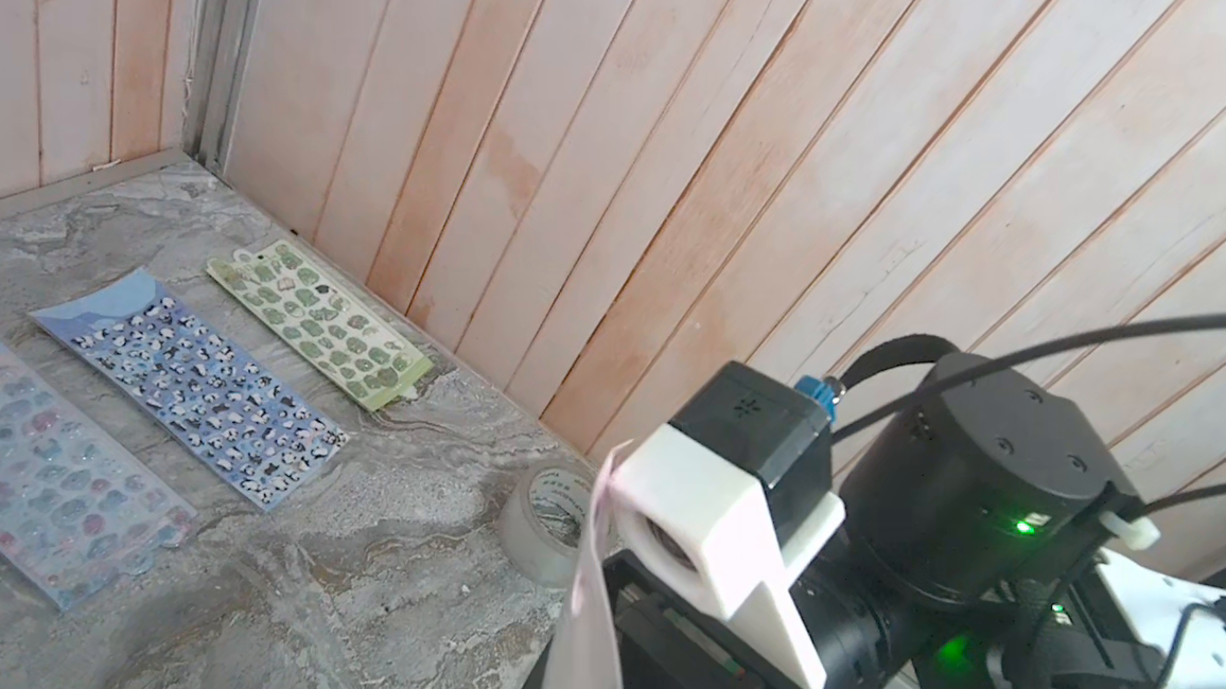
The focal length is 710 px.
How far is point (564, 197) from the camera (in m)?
0.672
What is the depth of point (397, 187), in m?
0.717
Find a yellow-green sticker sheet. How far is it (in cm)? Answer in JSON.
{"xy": [304, 302], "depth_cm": 65.8}
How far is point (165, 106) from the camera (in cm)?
68.6
